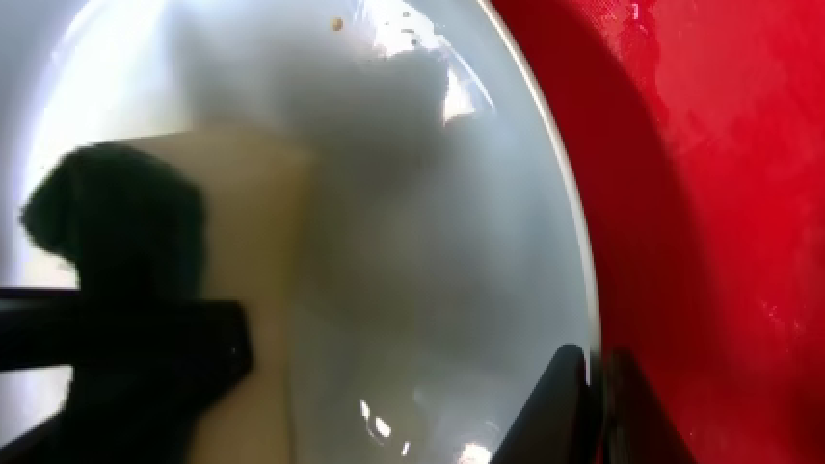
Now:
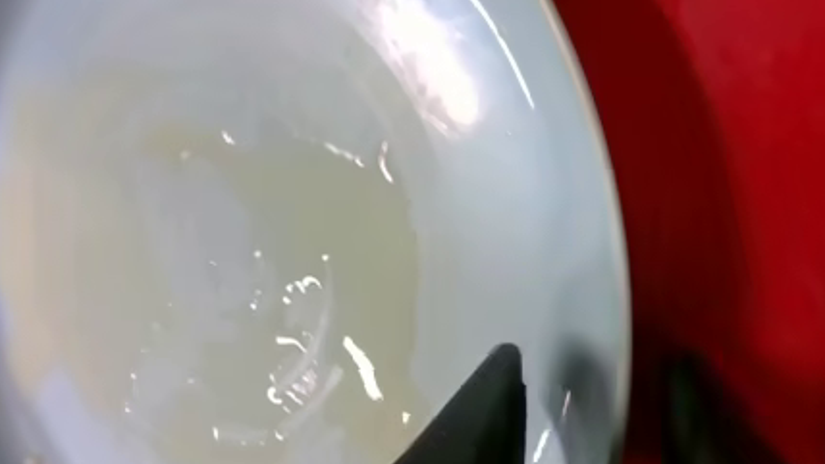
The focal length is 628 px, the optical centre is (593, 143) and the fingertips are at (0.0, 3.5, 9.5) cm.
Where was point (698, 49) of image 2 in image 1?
[667, 117]
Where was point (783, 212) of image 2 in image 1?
[744, 256]
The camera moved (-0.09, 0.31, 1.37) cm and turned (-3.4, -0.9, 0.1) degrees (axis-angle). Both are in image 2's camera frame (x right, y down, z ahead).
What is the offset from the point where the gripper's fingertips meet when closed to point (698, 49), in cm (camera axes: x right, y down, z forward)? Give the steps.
Same point in image 1: (667, 117)
Lens distortion: small
Without the rotation = (667, 117) rotated by (3.4, 0.9, -0.1) degrees = (677, 79)
Disparity in y = 79 - 49 = 30 px
Pixels from centre = 79 - 143 = -64 px
Depth = (focal length * move down - pixels from centre * move ahead) / disparity = (628 * 0.31 - (-64) * 1.37) / 30 = (194.68 - (-87.68)) / 30 = 282.36 / 30 = 9.4 cm
Right of the camera = (x - centre x) * depth / focal length = (698 - 593) * 9.4 / 628 = 1.6 cm
Down from the camera = (y - centre y) * depth / focal length = (49 - 143) * 9.4 / 628 = -1.4 cm
Offset = (right, down, depth) - fingertips = (1.6, -1.4, 9.4) - (0.0, 3.5, 9.5) = (1.6, -4.9, -0.1) cm
Between the fingers? no
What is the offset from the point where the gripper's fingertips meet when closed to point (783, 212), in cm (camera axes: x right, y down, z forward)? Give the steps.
Same point in image 1: (744, 256)
Lens distortion: small
Without the rotation = (744, 256) rotated by (3.4, 0.9, -0.1) degrees = (753, 218)
Disparity in x = 753 - 783 = -30 px
Pixels from centre = 753 - 593 = 160 px
Depth = (focal length * move right - pixels from centre * move ahead) / disparity = (628 * (-0.09) - 160 * 1.37) / (-30) = (-56.52 - 219.2) / (-30) = -275.72 / (-30) = 9.2 cm
Right of the camera = (x - centre x) * depth / focal length = (783 - 593) * 9.2 / 628 = 2.8 cm
Down from the camera = (y - centre y) * depth / focal length = (212 - 143) * 9.2 / 628 = 1.0 cm
Offset = (right, down, depth) - fingertips = (2.8, 1.0, 9.2) - (0.0, 3.5, 9.5) = (2.8, -2.5, -0.3) cm
Between the fingers? no
